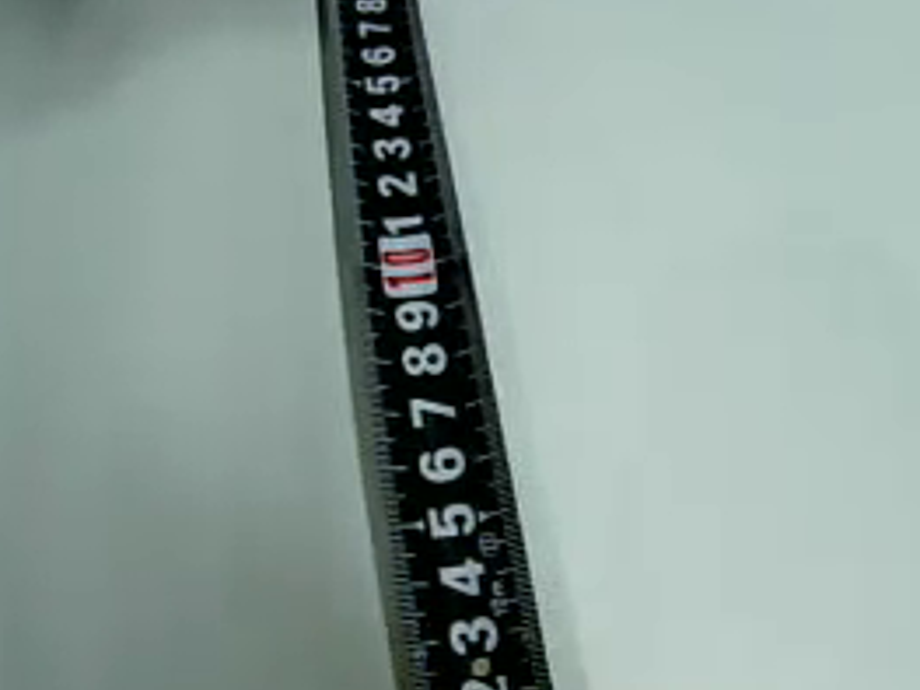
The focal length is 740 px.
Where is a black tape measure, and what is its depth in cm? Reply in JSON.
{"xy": [442, 495], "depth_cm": 11.9}
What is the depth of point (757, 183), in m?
0.15
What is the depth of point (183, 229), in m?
0.15
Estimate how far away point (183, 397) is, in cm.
14.1
